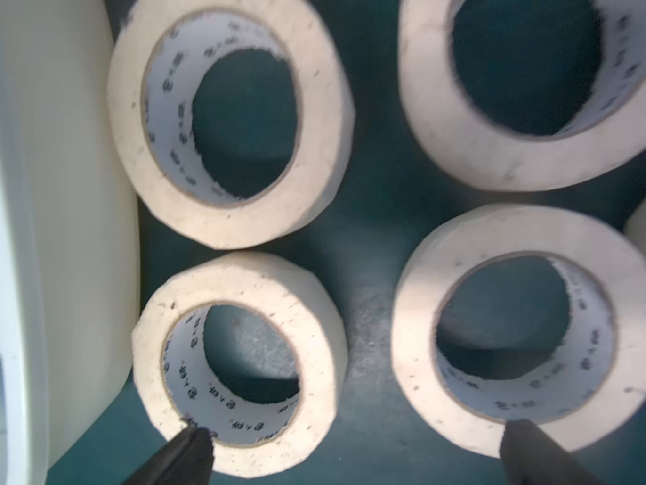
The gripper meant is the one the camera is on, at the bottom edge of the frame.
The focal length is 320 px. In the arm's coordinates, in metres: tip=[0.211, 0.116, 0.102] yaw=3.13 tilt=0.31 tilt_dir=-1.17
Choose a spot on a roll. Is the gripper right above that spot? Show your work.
Roll: pixel (585, 390)
Where the gripper would land: (373, 331)
Offset right in the image ~ 0.104 m
Offset up in the image ~ -0.011 m
Image right, in the arm's axes = (cos(yaw), sin(yaw)) = (cos(3.13), sin(3.13)) = (-1.000, 0.012)
Image up, in the arm's axes = (-sin(yaw), cos(yaw)) = (-0.012, -1.000)
Move = offset right * image right + offset up * image up = 0.104 * (-1.000, 0.012) + (-0.011) * (-0.012, -1.000) = (-0.104, 0.012) m
Goal = tip + move = (0.211, 0.116) + (-0.104, 0.012) = (0.107, 0.128) m
Length of the move = sqrt((-0.104)**2 + 0.012**2) = 0.105 m
Lined up (within 0.02 m)? 0.105 >= 0.02, so no
